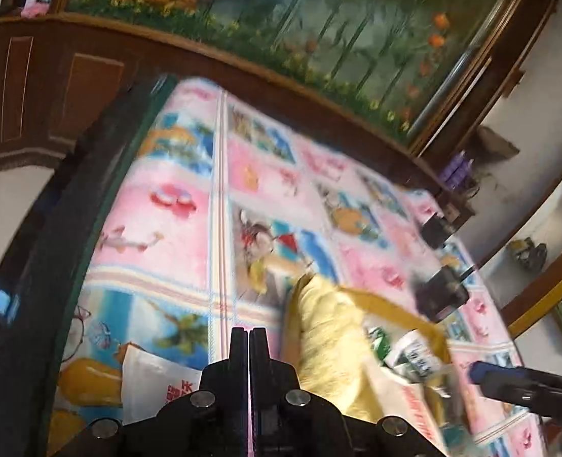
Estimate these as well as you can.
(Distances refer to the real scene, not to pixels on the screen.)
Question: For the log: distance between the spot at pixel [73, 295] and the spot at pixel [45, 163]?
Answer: 140.0 centimetres.

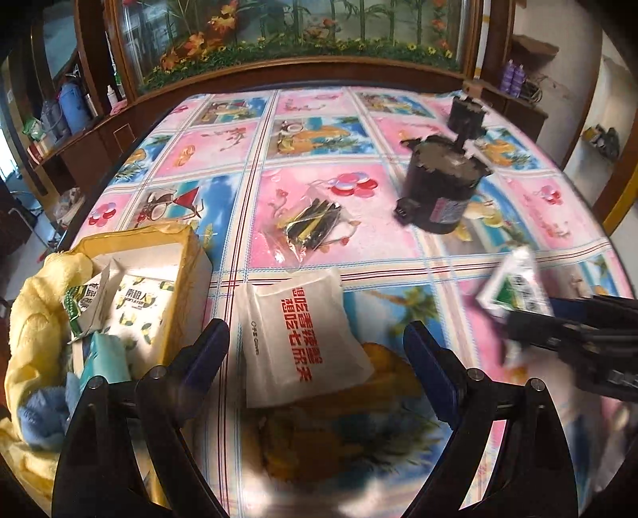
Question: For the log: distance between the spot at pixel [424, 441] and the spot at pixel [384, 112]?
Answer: 42.3 centimetres.

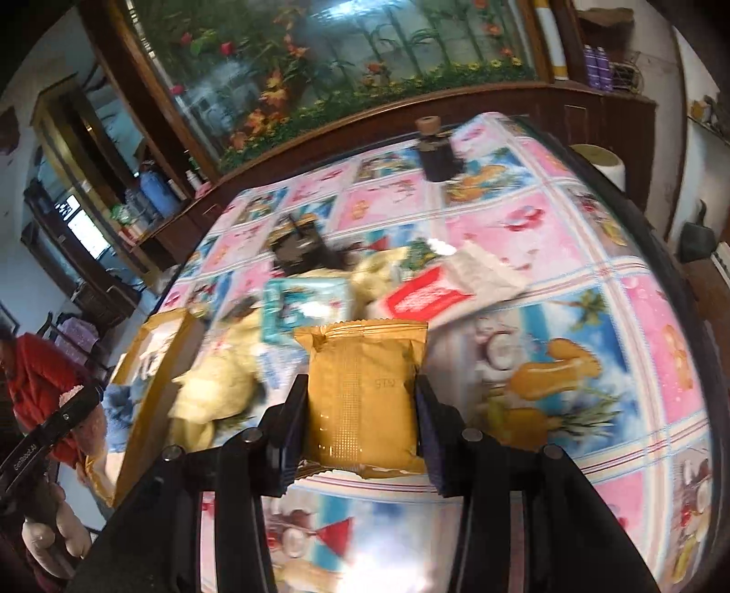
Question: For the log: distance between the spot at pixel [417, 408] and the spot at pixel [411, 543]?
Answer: 10.8 centimetres.

